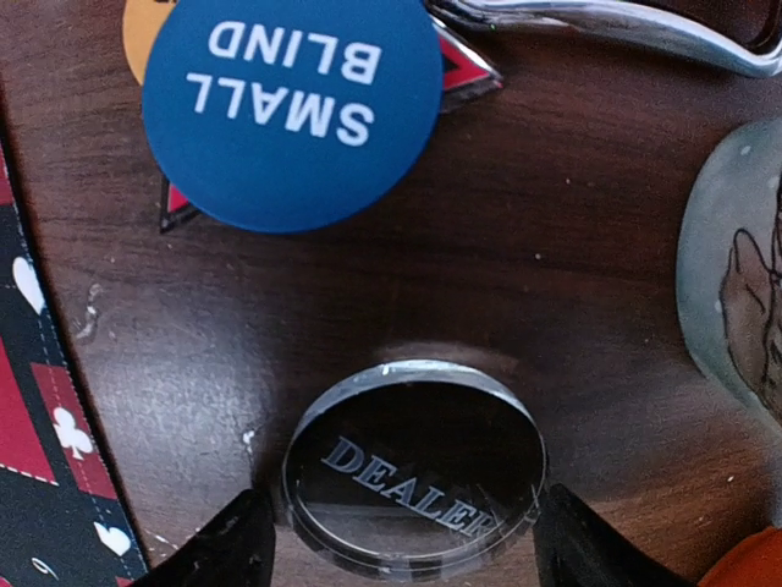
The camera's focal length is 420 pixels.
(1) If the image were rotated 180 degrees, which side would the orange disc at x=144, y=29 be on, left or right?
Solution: right
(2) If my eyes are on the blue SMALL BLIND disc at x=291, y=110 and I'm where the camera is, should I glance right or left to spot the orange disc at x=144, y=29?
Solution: left
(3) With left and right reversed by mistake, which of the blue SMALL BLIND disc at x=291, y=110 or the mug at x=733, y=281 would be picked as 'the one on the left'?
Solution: the mug
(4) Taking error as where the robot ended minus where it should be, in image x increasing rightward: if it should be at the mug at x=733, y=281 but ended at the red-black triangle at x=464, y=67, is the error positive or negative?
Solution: negative
